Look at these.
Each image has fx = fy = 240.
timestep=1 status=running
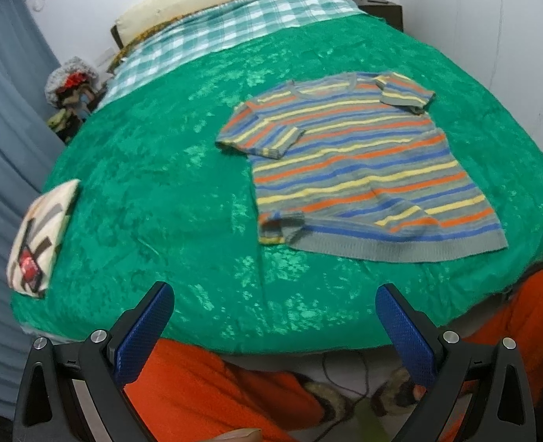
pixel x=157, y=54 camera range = 118.6 centimetres
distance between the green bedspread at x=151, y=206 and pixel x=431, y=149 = 54.9 centimetres
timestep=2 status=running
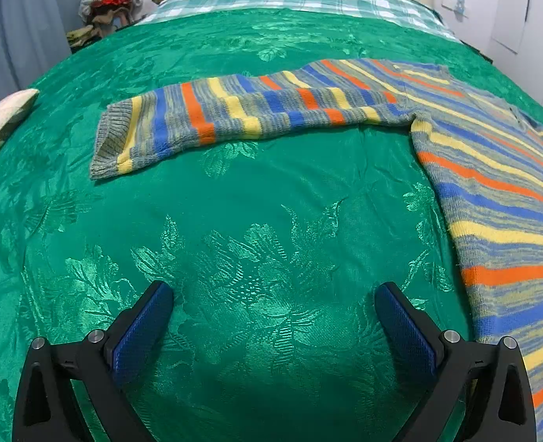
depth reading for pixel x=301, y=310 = 8.9 centimetres
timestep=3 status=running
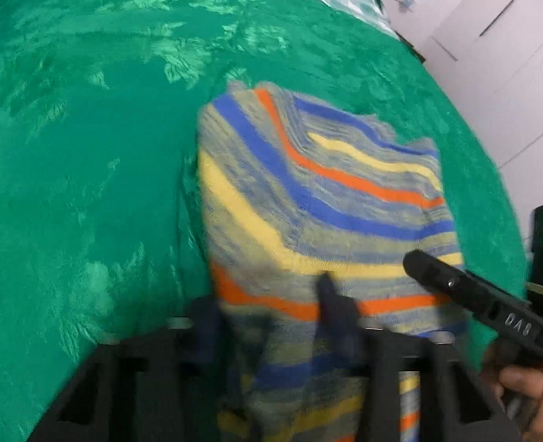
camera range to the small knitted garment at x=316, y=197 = 12.6 centimetres
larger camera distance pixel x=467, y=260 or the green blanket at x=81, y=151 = pixel x=467, y=260
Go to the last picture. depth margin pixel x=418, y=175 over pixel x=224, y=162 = 5.8 centimetres
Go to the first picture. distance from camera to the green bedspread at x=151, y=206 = 45.3 centimetres
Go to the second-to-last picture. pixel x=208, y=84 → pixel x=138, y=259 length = 16.8 centimetres
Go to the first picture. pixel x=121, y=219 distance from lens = 46.3 centimetres
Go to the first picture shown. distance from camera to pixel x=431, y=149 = 34.5 centimetres
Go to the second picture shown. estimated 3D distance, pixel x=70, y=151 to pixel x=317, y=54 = 29.3 centimetres
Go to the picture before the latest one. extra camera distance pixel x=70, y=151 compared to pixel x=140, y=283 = 5.5 centimetres
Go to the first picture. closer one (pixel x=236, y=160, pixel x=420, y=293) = pixel x=420, y=293
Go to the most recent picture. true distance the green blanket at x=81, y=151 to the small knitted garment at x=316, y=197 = 12.9 centimetres
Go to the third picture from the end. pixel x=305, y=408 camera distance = 40.5 centimetres
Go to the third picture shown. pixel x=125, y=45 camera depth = 13.2 centimetres
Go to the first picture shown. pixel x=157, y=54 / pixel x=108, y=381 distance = 177.0 centimetres
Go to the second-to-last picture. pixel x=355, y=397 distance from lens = 7.0 centimetres
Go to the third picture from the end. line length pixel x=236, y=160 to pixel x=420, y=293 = 39.1 centimetres
